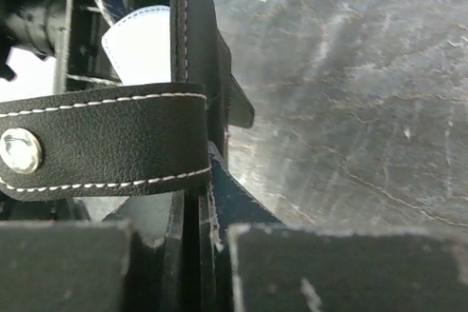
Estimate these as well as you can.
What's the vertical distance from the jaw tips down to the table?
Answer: Around 11.0 cm.
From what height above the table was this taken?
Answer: Around 19.1 cm.
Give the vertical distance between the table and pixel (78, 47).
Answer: Around 14.0 cm.
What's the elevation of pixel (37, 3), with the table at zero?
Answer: Around 16.0 cm.
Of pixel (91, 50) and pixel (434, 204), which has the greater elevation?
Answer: Pixel (91, 50).
